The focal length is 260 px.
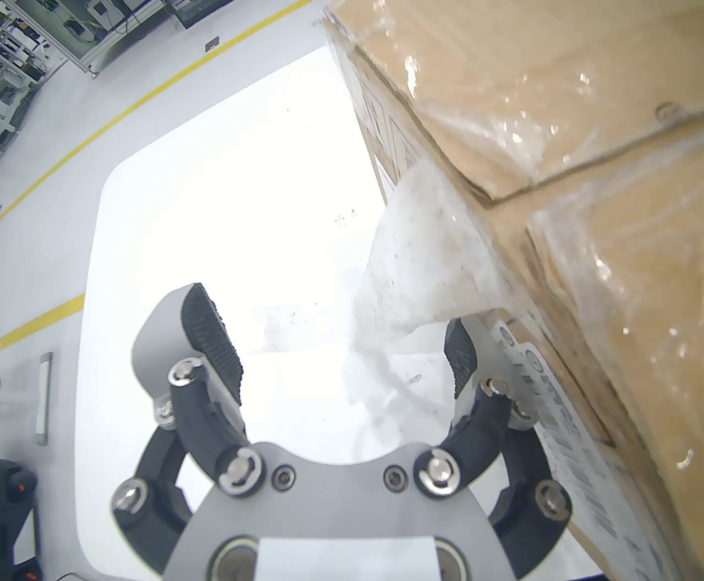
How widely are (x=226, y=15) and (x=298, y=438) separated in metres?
2.69

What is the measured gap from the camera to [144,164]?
1.360 feet

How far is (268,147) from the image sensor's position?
0.33 metres

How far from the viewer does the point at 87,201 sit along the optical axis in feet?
5.21

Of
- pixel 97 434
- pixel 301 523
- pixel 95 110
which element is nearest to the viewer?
pixel 301 523

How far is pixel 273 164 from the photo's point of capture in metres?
0.32

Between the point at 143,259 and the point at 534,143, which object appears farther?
the point at 143,259

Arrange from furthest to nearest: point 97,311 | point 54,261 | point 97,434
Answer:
1. point 54,261
2. point 97,311
3. point 97,434

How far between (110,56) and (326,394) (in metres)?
3.76

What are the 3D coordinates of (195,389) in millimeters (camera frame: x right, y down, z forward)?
(-44, 29, 77)

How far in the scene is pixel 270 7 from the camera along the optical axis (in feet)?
5.09

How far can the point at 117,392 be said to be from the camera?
0.998 ft

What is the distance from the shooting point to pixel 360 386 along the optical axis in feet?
0.72

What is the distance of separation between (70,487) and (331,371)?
1.67 meters

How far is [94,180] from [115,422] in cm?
212.2

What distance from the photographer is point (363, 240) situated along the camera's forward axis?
9.93 inches

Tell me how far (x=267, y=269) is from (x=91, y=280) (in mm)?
319

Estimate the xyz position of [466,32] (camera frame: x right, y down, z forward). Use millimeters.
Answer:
(41, -87, 80)

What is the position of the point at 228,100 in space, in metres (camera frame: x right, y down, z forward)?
(-0.174, -0.292, 0.384)

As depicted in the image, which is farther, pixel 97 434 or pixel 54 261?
pixel 54 261

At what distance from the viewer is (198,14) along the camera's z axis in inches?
70.05

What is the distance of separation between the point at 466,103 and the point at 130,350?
405 mm

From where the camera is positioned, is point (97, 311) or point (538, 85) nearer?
point (538, 85)
